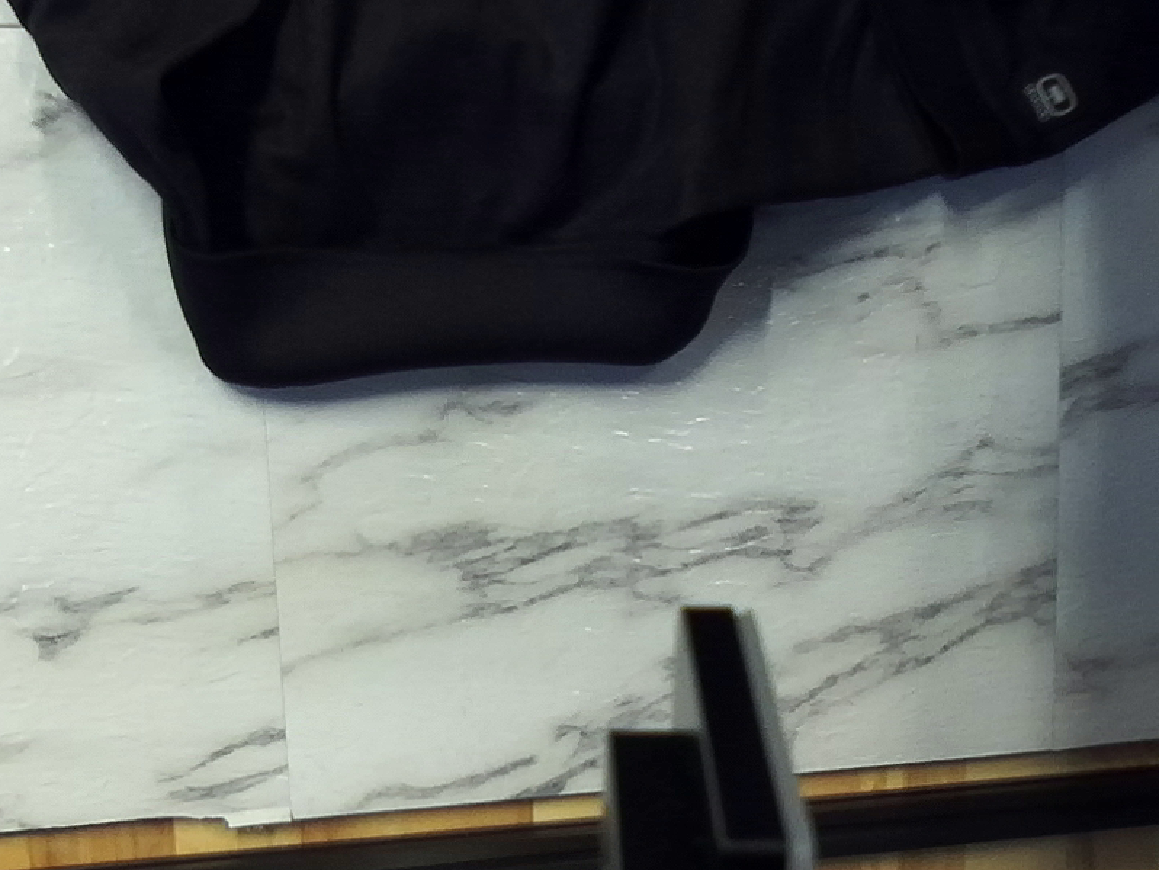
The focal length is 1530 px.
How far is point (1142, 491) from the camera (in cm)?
61.0
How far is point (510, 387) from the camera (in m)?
0.551
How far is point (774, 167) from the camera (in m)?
0.536
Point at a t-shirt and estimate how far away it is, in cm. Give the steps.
Pixel: (522, 109)
Endpoints: (90, 118), (1114, 118)
Apparent size = 1114 - 90 = 1024 px
True size ≈ 36.1 cm
Distance from the camera = focal length · true size / apparent size = 1530 · 36.1 / 1024 = 53.9 cm
